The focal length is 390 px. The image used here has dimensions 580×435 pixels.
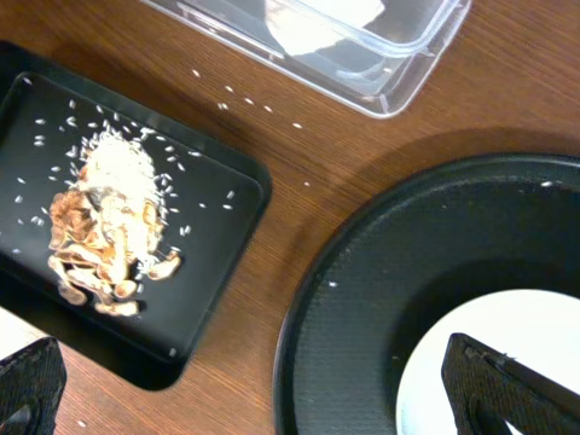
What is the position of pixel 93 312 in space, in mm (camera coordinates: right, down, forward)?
(-166, 80, 317)

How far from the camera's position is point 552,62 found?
0.333m

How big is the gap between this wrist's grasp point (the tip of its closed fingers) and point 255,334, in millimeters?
232

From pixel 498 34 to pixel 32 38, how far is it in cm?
40.7

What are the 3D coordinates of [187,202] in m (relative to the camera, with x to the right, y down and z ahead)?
(-0.086, -0.013, 0.323)

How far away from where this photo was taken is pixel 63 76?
0.320m

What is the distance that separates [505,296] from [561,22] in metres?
0.228

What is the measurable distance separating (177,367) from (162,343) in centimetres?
2.4

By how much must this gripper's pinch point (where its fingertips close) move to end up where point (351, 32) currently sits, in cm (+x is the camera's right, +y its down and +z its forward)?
(4.3, -13.9, 13.1)

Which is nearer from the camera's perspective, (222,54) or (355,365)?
(355,365)

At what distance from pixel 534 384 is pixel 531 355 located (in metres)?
0.283

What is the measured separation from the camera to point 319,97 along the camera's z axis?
0.332 meters

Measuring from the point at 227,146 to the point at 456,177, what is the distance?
0.179 meters

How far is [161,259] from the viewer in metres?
0.319

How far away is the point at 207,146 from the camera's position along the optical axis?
309 mm

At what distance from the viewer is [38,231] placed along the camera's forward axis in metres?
0.322

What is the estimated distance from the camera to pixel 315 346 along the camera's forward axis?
1.026ft

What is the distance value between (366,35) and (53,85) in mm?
275

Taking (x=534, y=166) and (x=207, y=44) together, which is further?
(x=207, y=44)

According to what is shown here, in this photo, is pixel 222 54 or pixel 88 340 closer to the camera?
pixel 88 340

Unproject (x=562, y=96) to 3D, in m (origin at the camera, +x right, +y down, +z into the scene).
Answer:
(0.217, -0.097, 0.331)

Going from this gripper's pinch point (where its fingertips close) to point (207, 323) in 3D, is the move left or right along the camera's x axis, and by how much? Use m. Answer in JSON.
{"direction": "left", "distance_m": 0.054}

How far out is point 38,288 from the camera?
0.318 metres

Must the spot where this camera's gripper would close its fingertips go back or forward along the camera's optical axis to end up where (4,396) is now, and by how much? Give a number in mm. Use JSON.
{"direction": "back", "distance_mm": 26}

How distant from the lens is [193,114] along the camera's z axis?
331 mm
